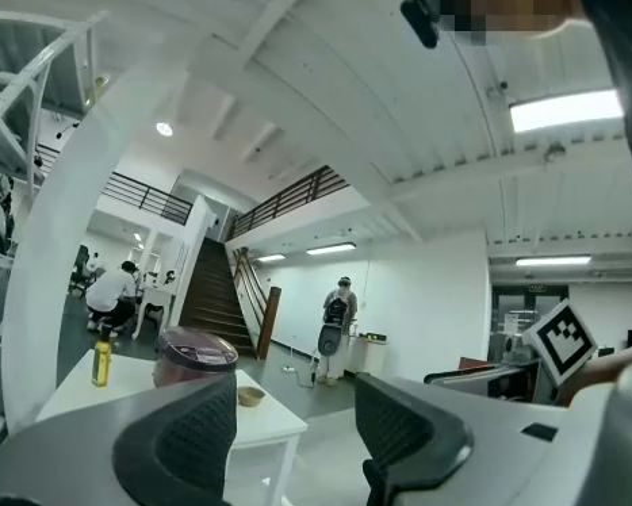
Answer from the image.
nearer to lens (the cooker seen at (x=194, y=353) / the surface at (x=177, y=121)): The cooker seen at (x=194, y=353)
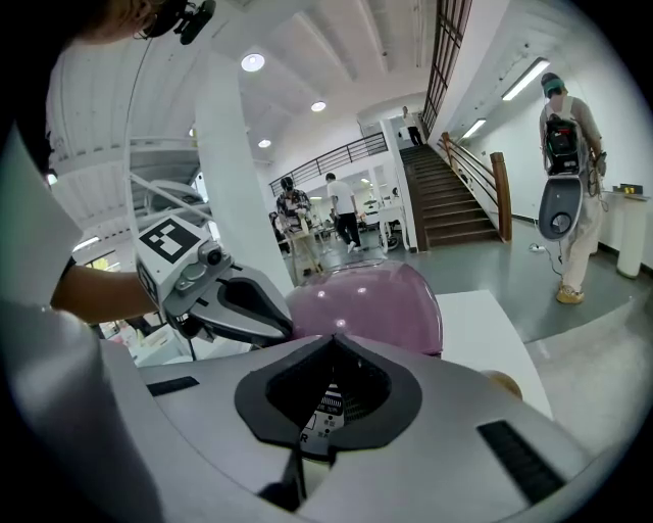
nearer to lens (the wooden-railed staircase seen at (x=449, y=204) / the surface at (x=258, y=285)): The surface at (x=258, y=285)
